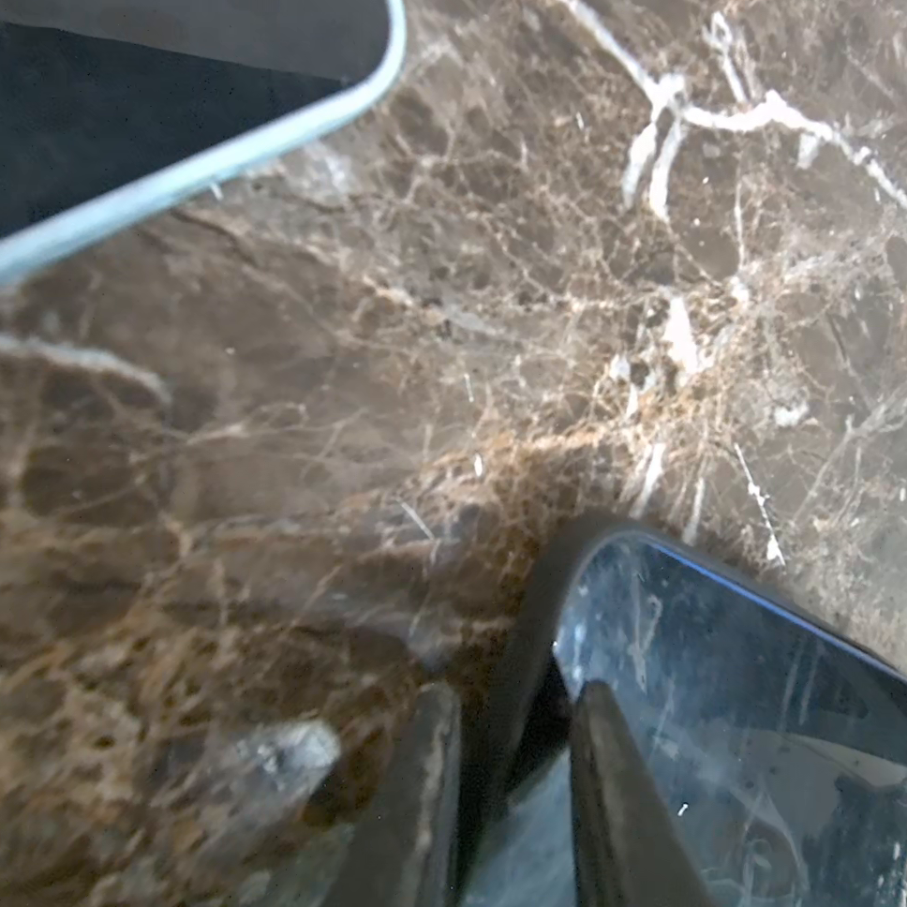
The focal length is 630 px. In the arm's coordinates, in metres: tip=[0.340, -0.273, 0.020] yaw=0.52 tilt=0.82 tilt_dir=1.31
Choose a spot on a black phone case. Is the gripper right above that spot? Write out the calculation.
Black phone case: pixel (540, 611)
Going straight down, the gripper lands at: (493, 719)
Error right in the picture ~ 0.008 m
Error up in the picture ~ 0.014 m
Picture right, in the arm's axes = (cos(yaw), sin(yaw)) = (cos(0.52), sin(0.52)) = (0.868, 0.497)
Picture up, in the arm's axes = (-sin(yaw), cos(yaw)) = (-0.497, 0.868)
Move = error right * picture right + error up * picture up = 0.008 * (0.868, 0.497) + 0.014 * (-0.497, 0.868) = (0.000, 0.016) m
Target = tip + move = (0.340, -0.273) + (0.000, 0.016) = (0.340, -0.257) m
Distance to move = sqrt(0.000**2 + 0.016**2) = 0.016 m
Lined up (within 0.02 m)? 0.016 < 0.02, so yes
